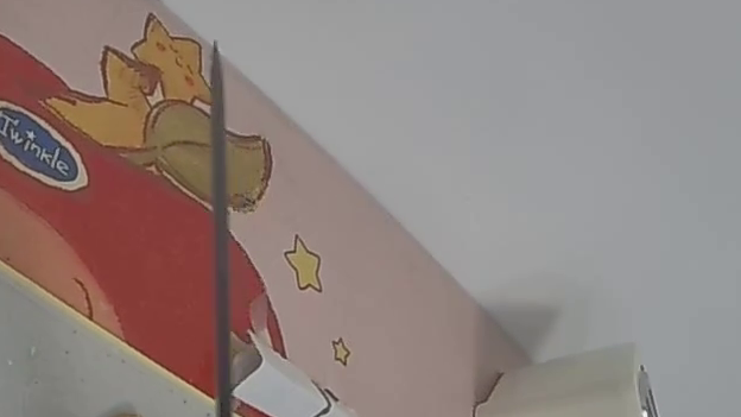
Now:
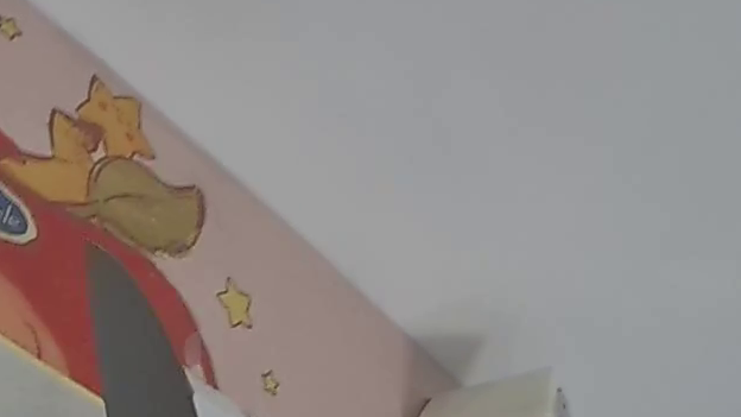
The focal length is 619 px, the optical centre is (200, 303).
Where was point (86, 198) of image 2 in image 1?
[142, 145]
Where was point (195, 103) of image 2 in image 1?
[259, 46]
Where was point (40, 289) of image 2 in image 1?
[91, 242]
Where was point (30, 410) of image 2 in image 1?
[78, 377]
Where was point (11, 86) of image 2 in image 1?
[59, 21]
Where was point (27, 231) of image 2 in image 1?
[78, 177]
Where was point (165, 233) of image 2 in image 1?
[229, 185]
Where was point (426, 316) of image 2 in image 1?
[500, 285]
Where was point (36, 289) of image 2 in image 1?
[86, 242]
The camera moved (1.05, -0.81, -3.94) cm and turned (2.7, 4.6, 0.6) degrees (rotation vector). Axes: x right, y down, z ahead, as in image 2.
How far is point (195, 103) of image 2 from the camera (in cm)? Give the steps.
Same point in image 1: (259, 46)
Lens distortion: too large to triangulate
Depth by eye: about 47.6 cm
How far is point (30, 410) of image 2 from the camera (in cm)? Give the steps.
Same point in image 1: (78, 377)
Lens distortion: small
Without the rotation = (78, 377) rotated by (-2.7, -4.6, -0.6) degrees = (25, 410)
Parallax in x = 25 - 30 = -5 px, too small to triangulate
Depth by eye: about 30.8 cm
